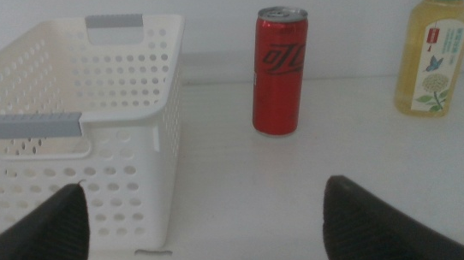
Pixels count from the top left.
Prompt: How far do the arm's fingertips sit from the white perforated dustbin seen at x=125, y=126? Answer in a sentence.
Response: It's 14 centimetres.

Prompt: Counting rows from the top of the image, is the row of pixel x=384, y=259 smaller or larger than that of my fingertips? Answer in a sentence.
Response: The row number is larger for pixel x=384, y=259.

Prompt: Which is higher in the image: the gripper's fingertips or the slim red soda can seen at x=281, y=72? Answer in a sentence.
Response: In the image, the slim red soda can seen at x=281, y=72 appears higher than the gripper's fingertips.

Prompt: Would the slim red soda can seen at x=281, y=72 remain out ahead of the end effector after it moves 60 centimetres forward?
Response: No

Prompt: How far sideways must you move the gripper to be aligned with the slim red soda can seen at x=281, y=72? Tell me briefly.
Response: Roughly 9 centimetres right.

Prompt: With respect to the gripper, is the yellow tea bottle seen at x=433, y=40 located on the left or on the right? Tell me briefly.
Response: Should be right.

